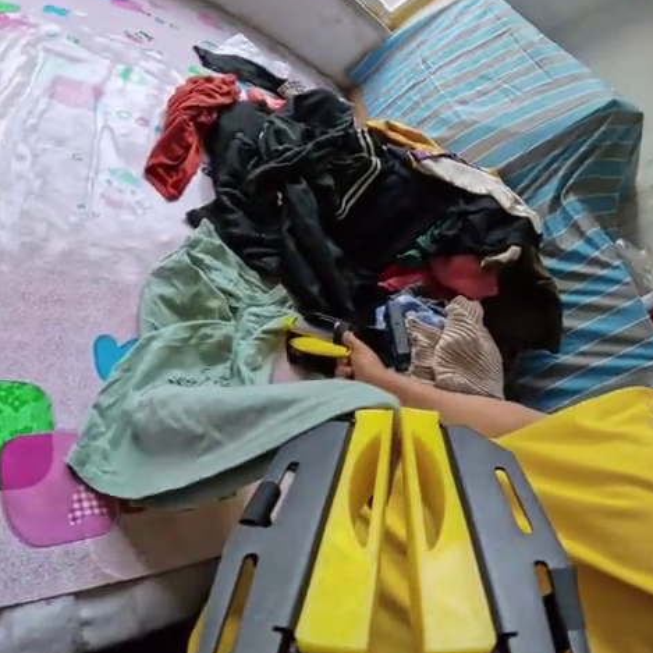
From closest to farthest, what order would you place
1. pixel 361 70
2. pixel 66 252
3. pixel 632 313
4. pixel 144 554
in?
pixel 144 554, pixel 66 252, pixel 632 313, pixel 361 70

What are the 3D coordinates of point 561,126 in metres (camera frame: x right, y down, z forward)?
(0.970, -0.934, 1.434)

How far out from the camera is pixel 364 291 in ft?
3.643

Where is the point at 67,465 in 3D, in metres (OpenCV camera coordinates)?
(-0.367, 0.170, 0.461)

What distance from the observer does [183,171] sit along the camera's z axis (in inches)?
37.10

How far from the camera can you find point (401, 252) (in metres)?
1.285

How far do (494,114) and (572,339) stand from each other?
1.121 metres

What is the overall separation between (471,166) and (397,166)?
0.292 metres

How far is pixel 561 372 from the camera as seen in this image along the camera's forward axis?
1.395 meters

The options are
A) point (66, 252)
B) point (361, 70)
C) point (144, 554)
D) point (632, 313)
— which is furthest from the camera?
point (361, 70)

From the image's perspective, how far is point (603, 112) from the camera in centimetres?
131.2

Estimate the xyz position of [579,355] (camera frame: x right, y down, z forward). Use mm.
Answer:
(1010, 78, 1365)

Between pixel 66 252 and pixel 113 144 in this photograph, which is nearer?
pixel 66 252

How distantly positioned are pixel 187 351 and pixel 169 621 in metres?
0.439

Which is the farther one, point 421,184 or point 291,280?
point 421,184

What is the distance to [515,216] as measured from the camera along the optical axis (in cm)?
125.4

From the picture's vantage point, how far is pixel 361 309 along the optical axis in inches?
42.96

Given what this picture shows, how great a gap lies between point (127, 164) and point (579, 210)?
164.6cm

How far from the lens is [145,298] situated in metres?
0.710

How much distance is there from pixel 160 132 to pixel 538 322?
1386 mm

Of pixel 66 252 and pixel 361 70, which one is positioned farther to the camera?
pixel 361 70

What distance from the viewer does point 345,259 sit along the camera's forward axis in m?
1.190

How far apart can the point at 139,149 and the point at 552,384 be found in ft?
5.318
